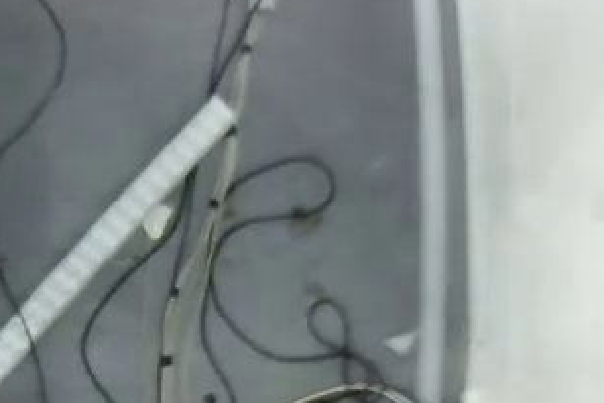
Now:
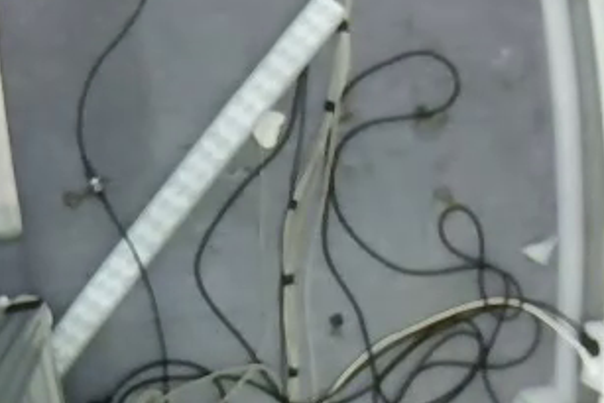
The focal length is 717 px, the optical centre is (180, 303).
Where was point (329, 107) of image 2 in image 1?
[214, 204]
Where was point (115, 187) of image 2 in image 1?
[11, 266]
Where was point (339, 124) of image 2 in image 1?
[221, 221]
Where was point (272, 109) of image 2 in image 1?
[161, 203]
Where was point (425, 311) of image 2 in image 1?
[293, 394]
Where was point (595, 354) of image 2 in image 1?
out of view
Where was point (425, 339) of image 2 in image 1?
out of view
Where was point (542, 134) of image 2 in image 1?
[411, 235]
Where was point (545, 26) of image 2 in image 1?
[422, 136]
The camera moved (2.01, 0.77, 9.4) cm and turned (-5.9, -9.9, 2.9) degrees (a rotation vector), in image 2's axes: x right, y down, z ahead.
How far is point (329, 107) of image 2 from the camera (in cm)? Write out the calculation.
Match in image 1: (214, 204)
Lens distortion: too large to triangulate
Depth ≈ 120.3 cm
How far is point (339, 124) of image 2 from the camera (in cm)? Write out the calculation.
Match in image 1: (221, 221)
Lens distortion: too large to triangulate
Depth ≈ 121.1 cm
